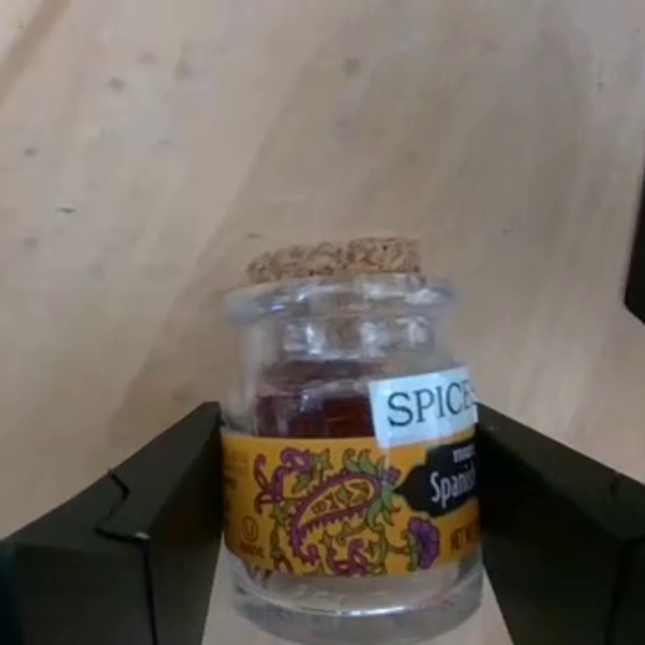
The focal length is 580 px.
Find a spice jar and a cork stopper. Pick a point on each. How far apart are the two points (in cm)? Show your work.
Spice jar: pixel (350, 405), depth ≈ 8.2 cm
Cork stopper: pixel (294, 262), depth ≈ 9.3 cm
Difference in the image plane ≈ 2.3 cm
Depth difference = 9.3 − 8.2 = 1.1 cm
Total distance = √(difference in the image plane² + depth difference²) = √(2.3² + 1.1²) = 2.5 cm
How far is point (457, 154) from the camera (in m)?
0.14
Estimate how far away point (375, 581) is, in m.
0.08
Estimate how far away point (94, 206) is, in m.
0.11
